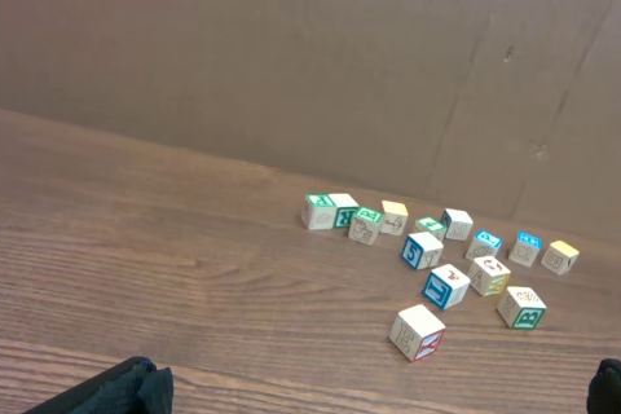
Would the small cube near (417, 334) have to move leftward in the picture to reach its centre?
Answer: Yes.
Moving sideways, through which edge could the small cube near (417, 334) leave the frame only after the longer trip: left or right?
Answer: Left.
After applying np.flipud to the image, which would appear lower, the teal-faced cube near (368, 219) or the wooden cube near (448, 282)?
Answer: The teal-faced cube.
